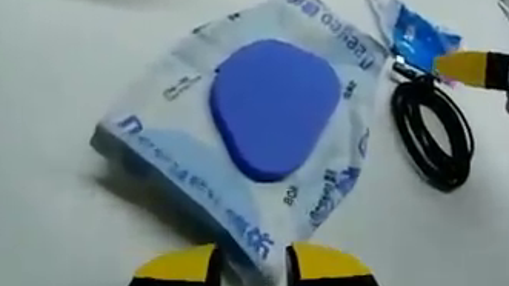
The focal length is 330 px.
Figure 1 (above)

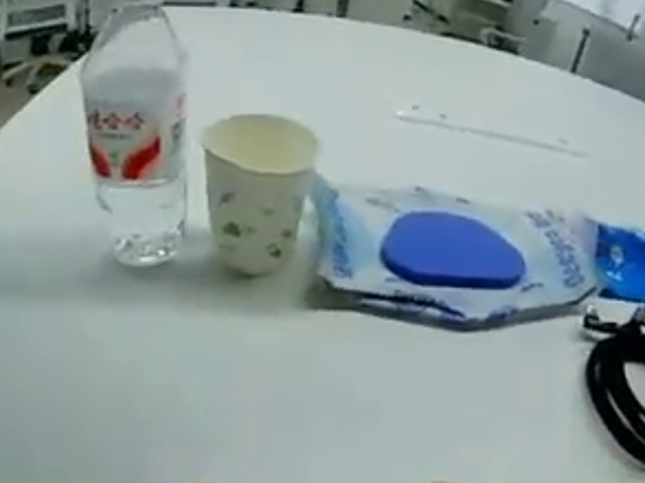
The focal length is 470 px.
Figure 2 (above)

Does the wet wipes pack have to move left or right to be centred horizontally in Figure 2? left
